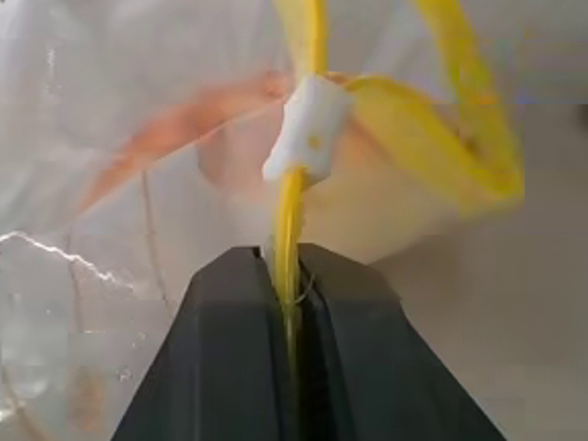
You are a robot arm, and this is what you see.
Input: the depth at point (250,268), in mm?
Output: Maybe 85 mm.
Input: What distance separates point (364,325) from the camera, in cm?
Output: The camera is 7.6 cm from point (364,325).
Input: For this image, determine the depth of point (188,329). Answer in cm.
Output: About 7.4 cm.
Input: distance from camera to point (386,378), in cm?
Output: It's roughly 7.0 cm from the lens.
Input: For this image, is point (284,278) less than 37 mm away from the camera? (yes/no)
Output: no
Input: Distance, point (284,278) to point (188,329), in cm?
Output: 1.5 cm
